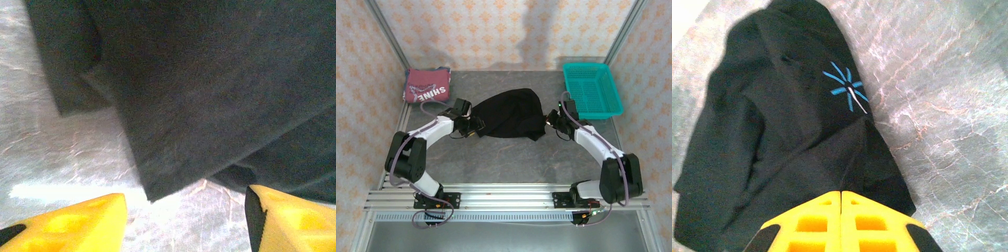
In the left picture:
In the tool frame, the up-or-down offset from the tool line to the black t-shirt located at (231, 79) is one inch up.
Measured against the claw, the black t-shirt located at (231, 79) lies right.
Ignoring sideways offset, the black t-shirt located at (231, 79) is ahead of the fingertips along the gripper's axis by three inches.
